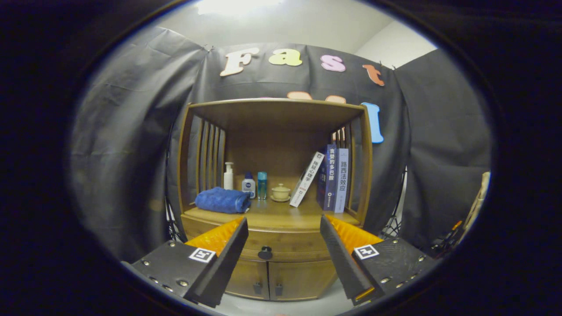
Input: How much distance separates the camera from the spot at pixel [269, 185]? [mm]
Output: approx. 711mm
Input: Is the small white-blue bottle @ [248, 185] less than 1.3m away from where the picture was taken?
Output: yep
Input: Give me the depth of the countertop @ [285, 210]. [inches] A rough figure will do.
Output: approx. 20in
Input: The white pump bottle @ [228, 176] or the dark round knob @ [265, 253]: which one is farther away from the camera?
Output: the white pump bottle
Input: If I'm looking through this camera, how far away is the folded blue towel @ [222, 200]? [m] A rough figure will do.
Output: approx. 0.41m
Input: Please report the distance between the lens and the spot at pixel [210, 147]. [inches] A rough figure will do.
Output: approx. 21in
